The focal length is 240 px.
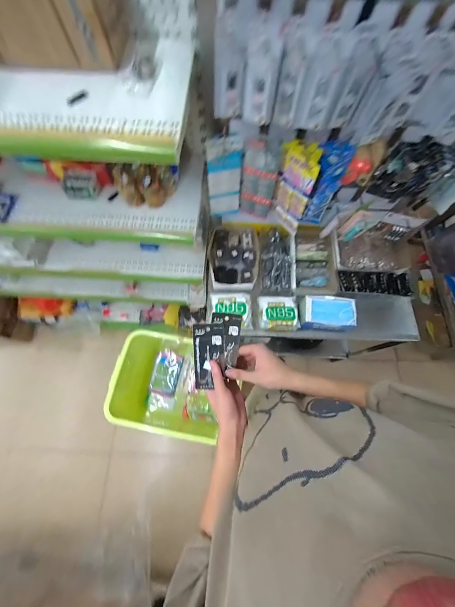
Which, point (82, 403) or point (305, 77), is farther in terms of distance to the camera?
point (82, 403)

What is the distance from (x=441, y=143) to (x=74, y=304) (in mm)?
1878

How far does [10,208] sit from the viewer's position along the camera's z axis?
0.727 m

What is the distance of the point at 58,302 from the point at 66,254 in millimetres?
693

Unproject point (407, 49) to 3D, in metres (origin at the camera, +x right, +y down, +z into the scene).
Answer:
(0.303, -0.428, 0.400)

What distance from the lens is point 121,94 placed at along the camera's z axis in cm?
48.7

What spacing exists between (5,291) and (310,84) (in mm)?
1726

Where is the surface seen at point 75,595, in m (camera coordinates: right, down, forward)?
(-0.615, 1.183, 0.962)

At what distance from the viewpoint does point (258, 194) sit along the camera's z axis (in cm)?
76.3

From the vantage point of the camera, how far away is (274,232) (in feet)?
3.331

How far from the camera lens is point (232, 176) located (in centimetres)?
75.1

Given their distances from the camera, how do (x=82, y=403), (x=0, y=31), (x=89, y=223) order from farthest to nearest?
(x=82, y=403), (x=89, y=223), (x=0, y=31)

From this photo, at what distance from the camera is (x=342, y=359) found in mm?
1485

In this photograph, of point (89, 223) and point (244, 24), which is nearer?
point (244, 24)

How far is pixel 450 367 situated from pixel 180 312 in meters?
1.840

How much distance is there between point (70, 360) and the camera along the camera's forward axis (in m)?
1.915

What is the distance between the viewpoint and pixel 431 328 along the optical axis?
1.758 m

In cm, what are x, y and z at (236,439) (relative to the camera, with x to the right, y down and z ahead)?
(1.7, 26.2, 45.7)

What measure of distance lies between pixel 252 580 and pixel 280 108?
29.24 inches

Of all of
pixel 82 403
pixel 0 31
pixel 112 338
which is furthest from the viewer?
pixel 82 403

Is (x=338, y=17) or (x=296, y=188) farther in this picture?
(x=296, y=188)

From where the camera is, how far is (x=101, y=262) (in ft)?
3.308

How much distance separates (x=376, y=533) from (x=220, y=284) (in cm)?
79.8
